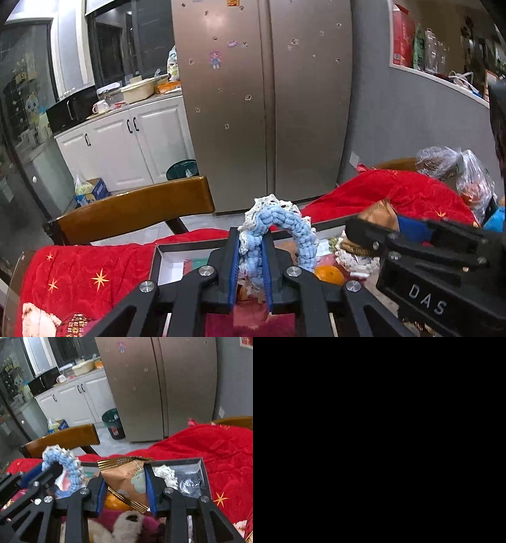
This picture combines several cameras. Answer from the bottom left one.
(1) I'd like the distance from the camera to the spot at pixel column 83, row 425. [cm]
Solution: The depth of the spot at pixel column 83, row 425 is 38.1 cm.
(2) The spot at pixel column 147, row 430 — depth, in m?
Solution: The spot at pixel column 147, row 430 has a depth from the camera of 1.197 m.
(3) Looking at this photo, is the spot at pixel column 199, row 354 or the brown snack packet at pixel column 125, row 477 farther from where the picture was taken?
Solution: As for the spot at pixel column 199, row 354 and the brown snack packet at pixel column 125, row 477, the farther away is the spot at pixel column 199, row 354.
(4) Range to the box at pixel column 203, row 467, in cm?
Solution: The range from the camera to the box at pixel column 203, row 467 is 16.3 cm.
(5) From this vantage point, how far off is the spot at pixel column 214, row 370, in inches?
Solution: Relative to the camera, the spot at pixel column 214, row 370 sits at a depth of 26.0 in.
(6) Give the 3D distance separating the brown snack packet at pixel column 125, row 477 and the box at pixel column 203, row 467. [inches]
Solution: The estimated distance from the box at pixel column 203, row 467 to the brown snack packet at pixel column 125, row 477 is 5.5 in.
